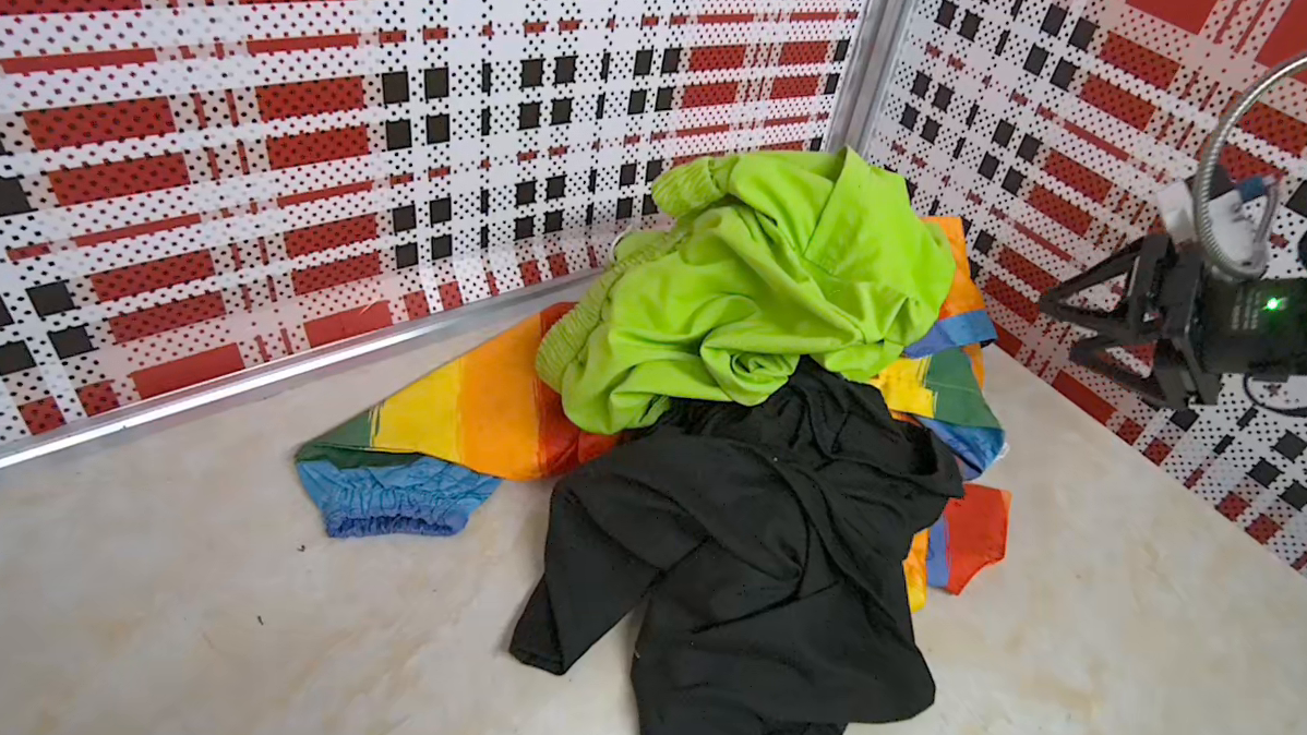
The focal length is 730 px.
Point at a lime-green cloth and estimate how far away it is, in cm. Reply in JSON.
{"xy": [795, 264], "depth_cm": 47.0}
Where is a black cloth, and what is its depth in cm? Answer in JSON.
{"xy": [752, 519], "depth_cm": 43.3}
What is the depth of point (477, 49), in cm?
54.3
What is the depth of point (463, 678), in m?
0.419
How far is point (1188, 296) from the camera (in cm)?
45.5
